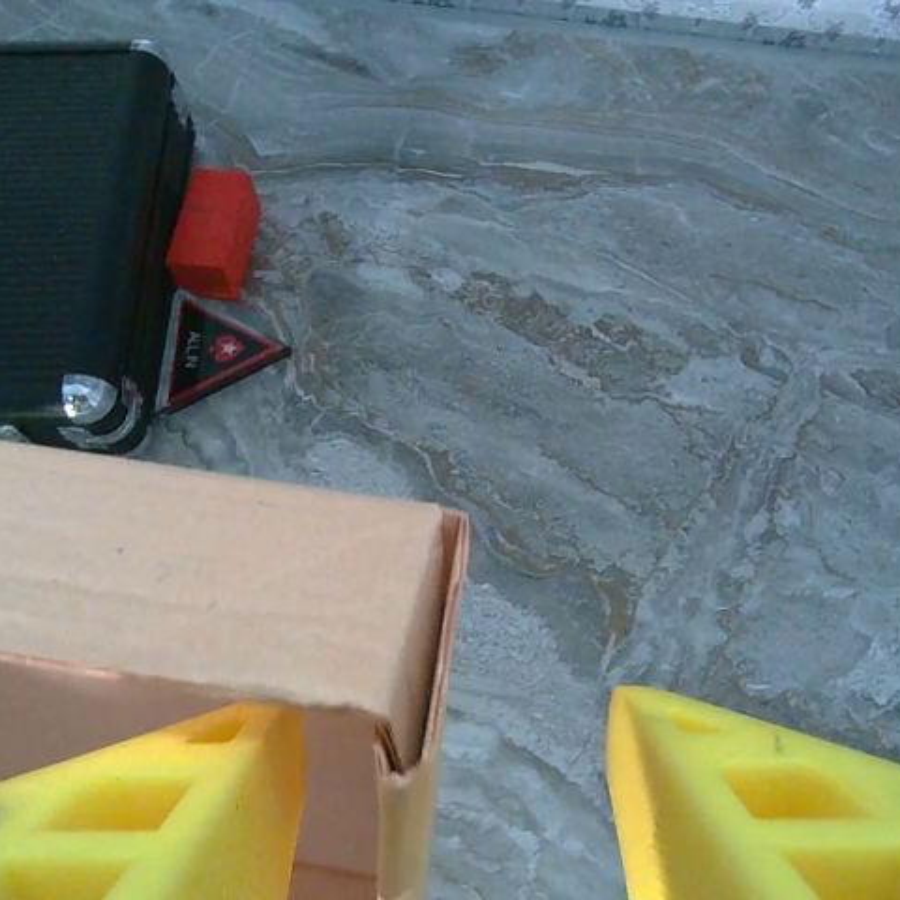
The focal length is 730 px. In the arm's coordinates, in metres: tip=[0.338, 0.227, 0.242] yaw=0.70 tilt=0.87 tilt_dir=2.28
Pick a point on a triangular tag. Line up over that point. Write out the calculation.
Triangular tag: at (222, 351)
Spot straight below the gripper: (466, 765)
Error right in the picture ≈ -0.114 m
Error up in the picture ≈ 0.189 m
Picture right, in the arm's axes = (cos(yaw), sin(yaw)) = (cos(0.70), sin(0.70)) = (0.765, 0.644)
Picture up, in the arm's axes = (-sin(yaw), cos(yaw)) = (-0.644, 0.765)
Move = error right * picture right + error up * picture up = -0.114 * (0.765, 0.644) + 0.189 * (-0.644, 0.765) = (-0.209, 0.071) m
Target = tip + move = (0.338, 0.227) + (-0.209, 0.071) = (0.129, 0.298) m
Length of the move = sqrt((-0.209)^2 + 0.071^2) = 0.221 m
Already lined up (within 0.02 m)? 0.221 >= 0.02, so no
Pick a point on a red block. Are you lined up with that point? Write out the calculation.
Red block: at (212, 229)
Spot straight below the gripper: (466, 765)
Error right in the picture ≈ -0.118 m
Error up in the picture ≈ 0.245 m
Picture right, in the arm's axes = (cos(yaw), sin(yaw)) = (cos(0.70), sin(0.70)) = (0.765, 0.644)
Picture up, in the arm's axes = (-sin(yaw), cos(yaw)) = (-0.644, 0.765)
Move = error right * picture right + error up * picture up = -0.118 * (0.765, 0.644) + 0.245 * (-0.644, 0.765) = (-0.248, 0.111) m
Target = tip + move = (0.338, 0.227) + (-0.248, 0.111) = (0.090, 0.338) m
Length of the move = sqrt((-0.248)^2 + 0.111^2) = 0.272 m
Lined up (within 0.02 m)? 0.272 >= 0.02, so no
